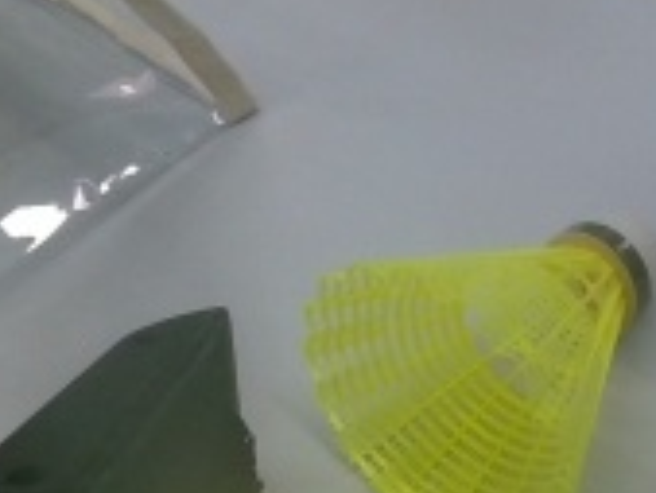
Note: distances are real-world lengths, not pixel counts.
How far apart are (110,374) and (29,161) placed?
0.663 ft

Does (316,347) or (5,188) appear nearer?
(316,347)

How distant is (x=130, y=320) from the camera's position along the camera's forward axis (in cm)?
22.6

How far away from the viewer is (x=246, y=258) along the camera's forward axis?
23.2cm

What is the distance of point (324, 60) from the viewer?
0.927 ft

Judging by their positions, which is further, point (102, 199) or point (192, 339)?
point (102, 199)

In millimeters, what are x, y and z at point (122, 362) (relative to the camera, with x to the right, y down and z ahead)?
(-20, 12, 89)

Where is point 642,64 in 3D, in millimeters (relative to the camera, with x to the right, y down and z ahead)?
(97, -57, 253)

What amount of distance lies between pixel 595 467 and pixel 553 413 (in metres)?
0.016

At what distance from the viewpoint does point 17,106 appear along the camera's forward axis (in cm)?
29.4

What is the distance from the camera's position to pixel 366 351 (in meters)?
0.179

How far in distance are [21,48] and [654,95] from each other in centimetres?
21.2

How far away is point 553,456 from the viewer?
159mm

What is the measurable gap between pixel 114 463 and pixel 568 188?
177 millimetres

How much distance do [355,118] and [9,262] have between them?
0.103 meters

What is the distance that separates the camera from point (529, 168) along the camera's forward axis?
0.233 metres

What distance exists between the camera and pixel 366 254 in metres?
0.225

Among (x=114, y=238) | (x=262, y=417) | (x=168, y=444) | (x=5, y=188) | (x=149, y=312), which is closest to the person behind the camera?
(x=168, y=444)

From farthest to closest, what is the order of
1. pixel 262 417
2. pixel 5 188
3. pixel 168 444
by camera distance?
pixel 5 188, pixel 262 417, pixel 168 444

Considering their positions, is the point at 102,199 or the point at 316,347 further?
the point at 102,199

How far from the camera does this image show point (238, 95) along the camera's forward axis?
26.5cm

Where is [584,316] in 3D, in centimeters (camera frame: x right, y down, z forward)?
(5.0, 1.4, 15.9)
